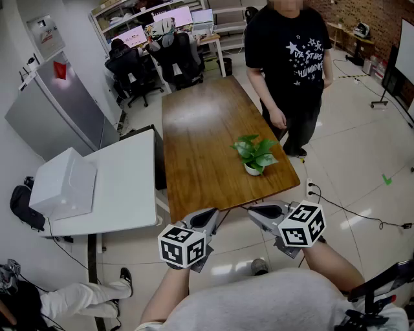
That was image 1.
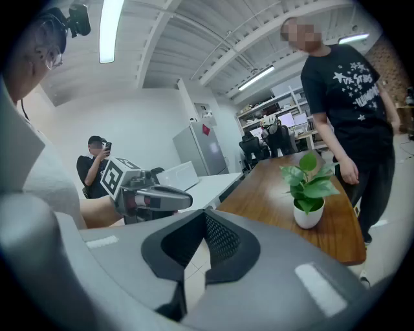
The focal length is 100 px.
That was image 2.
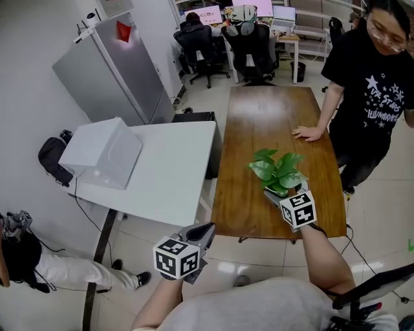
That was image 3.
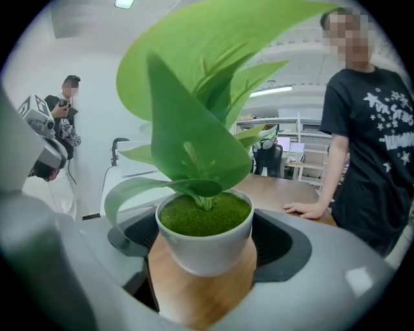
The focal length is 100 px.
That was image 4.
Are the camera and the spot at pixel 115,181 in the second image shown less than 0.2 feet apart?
no

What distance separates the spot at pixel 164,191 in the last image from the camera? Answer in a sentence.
The depth of the spot at pixel 164,191 in the last image is 1.5 feet.

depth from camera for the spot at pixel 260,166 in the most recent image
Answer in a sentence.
The spot at pixel 260,166 in the most recent image appears at a camera distance of 5.0 feet.

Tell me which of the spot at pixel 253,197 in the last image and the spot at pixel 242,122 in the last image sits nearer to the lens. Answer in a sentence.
The nearer to the camera, of the spot at pixel 253,197 in the last image and the spot at pixel 242,122 in the last image, is the spot at pixel 253,197 in the last image.

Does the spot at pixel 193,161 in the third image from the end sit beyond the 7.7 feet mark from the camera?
no

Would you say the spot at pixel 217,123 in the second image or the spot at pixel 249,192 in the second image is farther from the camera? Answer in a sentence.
Comparing the spot at pixel 217,123 in the second image with the spot at pixel 249,192 in the second image, the object at greater depth is the spot at pixel 217,123 in the second image.

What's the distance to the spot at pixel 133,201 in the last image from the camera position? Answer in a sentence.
The z-distance from the camera to the spot at pixel 133,201 in the last image is 1.1 feet.

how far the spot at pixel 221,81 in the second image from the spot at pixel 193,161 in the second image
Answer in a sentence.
The real-world distance between the spot at pixel 221,81 in the second image and the spot at pixel 193,161 in the second image is approximately 8.7 feet.

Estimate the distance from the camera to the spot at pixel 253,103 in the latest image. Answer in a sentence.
The image puts the spot at pixel 253,103 in the latest image at a depth of 9.6 feet.

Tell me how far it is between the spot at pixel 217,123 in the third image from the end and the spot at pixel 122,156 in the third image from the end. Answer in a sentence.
As the crow flies, the spot at pixel 217,123 in the third image from the end to the spot at pixel 122,156 in the third image from the end is 6.7 feet.

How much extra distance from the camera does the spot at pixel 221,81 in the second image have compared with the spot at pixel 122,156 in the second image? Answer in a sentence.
With the spot at pixel 122,156 in the second image set to zero depth, the spot at pixel 221,81 in the second image sits at 4.0 feet.

